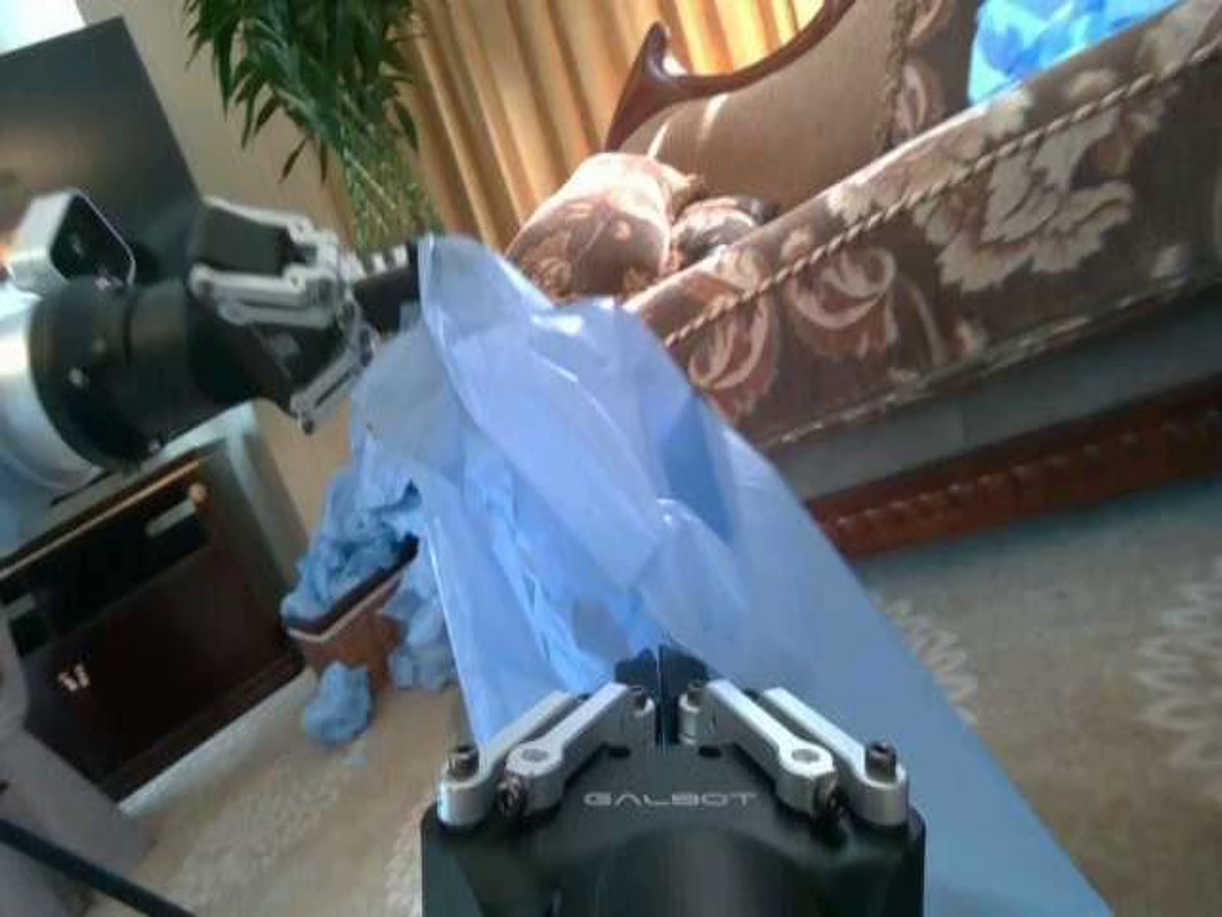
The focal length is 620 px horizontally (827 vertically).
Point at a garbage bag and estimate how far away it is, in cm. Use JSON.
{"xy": [337, 715], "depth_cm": 143.0}
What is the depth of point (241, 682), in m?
2.118
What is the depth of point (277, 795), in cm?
139.7
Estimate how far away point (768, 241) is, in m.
0.848
